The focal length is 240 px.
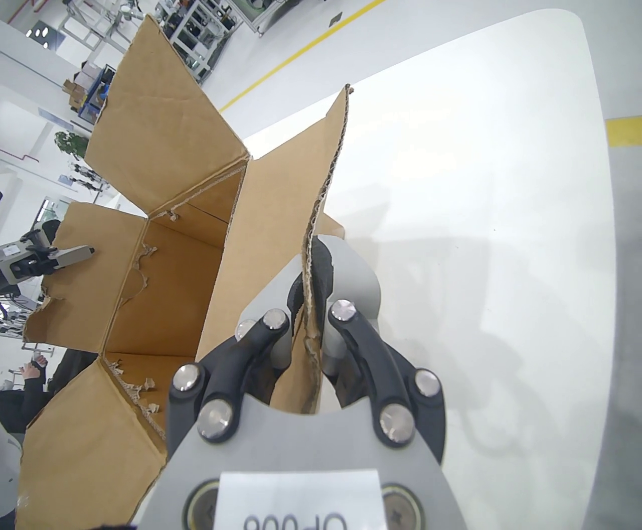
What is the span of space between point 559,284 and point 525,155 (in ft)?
0.403

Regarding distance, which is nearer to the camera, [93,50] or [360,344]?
[360,344]

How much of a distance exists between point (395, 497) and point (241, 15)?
411.9cm

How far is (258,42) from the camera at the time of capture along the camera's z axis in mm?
2904

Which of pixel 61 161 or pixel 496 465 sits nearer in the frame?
pixel 496 465

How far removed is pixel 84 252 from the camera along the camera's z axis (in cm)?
34.1

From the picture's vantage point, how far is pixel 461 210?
0.233m

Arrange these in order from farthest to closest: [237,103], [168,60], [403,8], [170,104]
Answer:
1. [237,103]
2. [403,8]
3. [170,104]
4. [168,60]

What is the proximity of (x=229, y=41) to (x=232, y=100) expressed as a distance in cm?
233.0

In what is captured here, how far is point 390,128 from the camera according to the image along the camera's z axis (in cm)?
32.6

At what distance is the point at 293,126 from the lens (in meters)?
0.501

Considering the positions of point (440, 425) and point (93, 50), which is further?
point (93, 50)

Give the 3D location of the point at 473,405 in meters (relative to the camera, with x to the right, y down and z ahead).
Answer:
(0.131, 0.117, 0.182)

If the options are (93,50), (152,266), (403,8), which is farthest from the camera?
(93,50)

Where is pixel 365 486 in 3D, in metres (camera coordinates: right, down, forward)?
(0.012, 0.047, 0.047)

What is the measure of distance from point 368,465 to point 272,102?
2.456 metres

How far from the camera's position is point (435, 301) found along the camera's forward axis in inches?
8.88

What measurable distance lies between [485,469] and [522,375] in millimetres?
75

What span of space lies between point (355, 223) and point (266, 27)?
3865mm

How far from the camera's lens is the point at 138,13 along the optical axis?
11.946 feet

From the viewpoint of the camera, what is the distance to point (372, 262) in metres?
0.283

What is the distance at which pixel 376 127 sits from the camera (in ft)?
1.128

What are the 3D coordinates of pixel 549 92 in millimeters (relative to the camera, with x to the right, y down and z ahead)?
(234, -163, 205)
